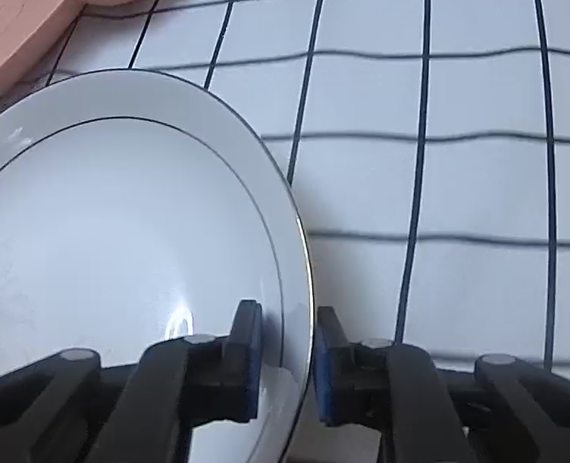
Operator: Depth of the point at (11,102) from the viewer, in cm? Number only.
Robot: 27.0
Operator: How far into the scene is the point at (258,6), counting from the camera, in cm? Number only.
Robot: 24.1
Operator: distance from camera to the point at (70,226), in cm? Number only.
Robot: 19.3
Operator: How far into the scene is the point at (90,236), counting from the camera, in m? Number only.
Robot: 0.189
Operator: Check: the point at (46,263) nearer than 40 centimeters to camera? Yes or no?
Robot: yes
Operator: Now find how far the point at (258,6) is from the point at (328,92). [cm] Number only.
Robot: 6.4
